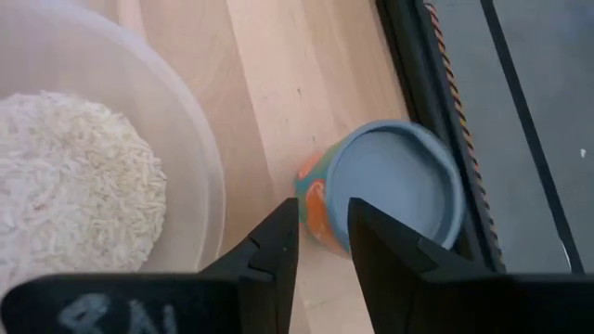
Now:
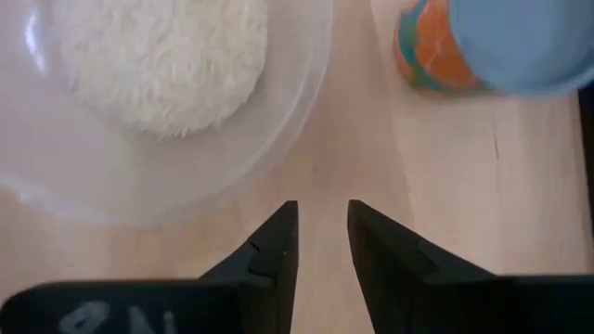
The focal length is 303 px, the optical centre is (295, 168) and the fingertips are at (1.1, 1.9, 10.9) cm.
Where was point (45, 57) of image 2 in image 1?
out of view
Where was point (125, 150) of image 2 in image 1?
out of view
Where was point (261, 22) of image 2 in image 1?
[159, 190]
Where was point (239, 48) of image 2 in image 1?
[136, 217]
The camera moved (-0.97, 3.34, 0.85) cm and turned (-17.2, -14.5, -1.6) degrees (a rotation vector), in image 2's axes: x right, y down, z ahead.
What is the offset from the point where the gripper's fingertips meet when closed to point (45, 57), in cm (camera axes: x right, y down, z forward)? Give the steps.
Match in image 1: out of view, so can't triangulate
Depth ≈ 14.4 cm
Right of the camera ≈ -12.0 cm
Down from the camera ≈ -5.4 cm
From the fingertips = (right, down, depth) - fingertips = (-12.0, -5.4, 14.4) - (1.1, 1.9, 10.9) = (-13.1, -7.3, 3.5) cm
Would closing now pinch that exact spot? no
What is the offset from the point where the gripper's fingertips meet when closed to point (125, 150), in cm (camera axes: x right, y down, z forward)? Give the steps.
Match in image 1: out of view, so can't triangulate
Depth ≈ 15.4 cm
Right of the camera = (x - centre x) · depth / focal length = (125 - 295) · 15.4 / 303 = -8.6 cm
Down from the camera = (y - centre y) · depth / focal length = (150 - 168) · 15.4 / 303 = -0.9 cm
From the fingertips = (right, down, depth) - fingertips = (-8.6, -0.9, 15.4) - (1.1, 1.9, 10.9) = (-9.7, -2.8, 4.5) cm
Would closing now pinch that exact spot? no
